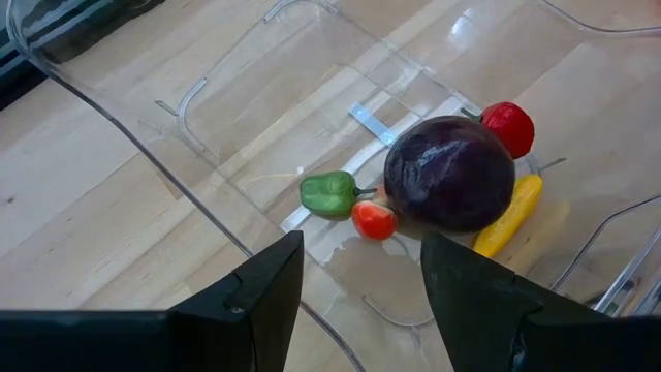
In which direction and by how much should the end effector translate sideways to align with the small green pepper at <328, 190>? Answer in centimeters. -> Close to 1.3 centimeters to the left.
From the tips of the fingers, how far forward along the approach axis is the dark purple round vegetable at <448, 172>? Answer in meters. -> Looks like 0.061 meters.
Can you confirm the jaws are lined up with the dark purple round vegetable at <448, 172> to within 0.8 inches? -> No
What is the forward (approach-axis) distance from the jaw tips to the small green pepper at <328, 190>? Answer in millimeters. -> 92 millimeters or so.
